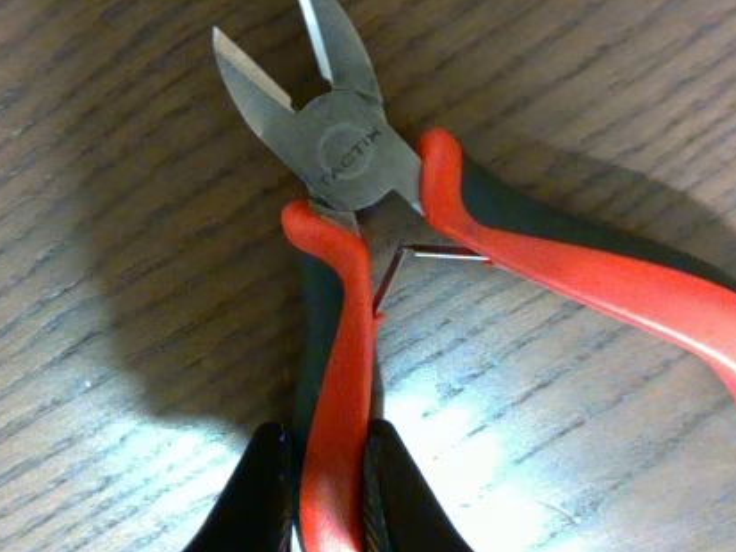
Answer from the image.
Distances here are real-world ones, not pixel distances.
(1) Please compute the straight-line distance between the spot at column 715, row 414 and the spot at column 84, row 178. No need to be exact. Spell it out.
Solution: four inches
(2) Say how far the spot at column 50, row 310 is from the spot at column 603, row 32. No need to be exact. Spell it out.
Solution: three inches
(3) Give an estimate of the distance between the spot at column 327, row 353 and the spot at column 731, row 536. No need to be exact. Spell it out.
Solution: three inches
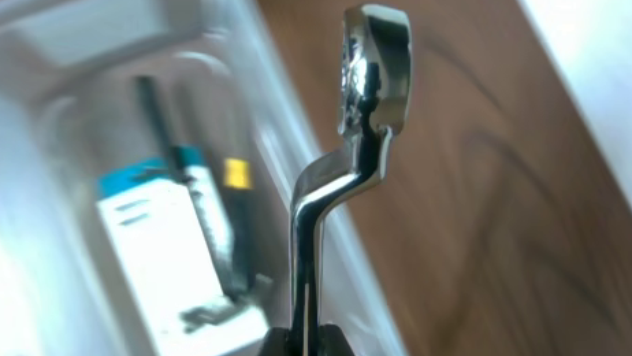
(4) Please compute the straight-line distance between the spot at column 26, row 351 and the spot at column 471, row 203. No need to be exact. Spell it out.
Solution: fourteen inches
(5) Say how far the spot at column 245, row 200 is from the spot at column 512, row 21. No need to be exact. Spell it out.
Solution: eleven inches
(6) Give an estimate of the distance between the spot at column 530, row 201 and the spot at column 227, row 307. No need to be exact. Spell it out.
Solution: eleven inches
